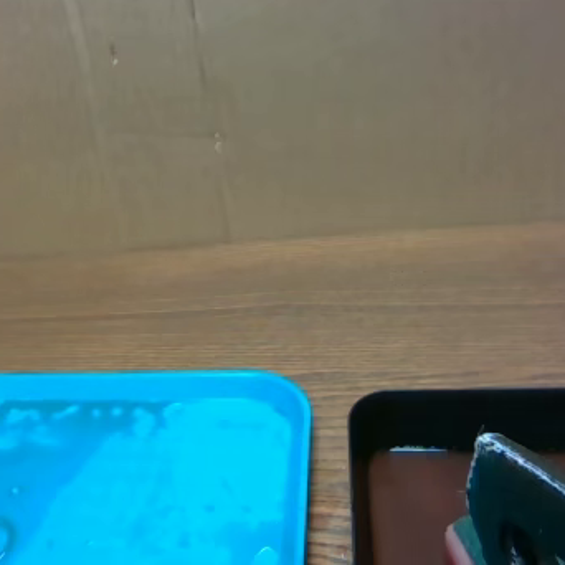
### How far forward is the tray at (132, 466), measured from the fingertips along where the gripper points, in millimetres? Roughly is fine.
190

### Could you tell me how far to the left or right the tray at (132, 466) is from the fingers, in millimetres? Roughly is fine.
51 left

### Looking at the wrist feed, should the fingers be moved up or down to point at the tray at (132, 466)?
down

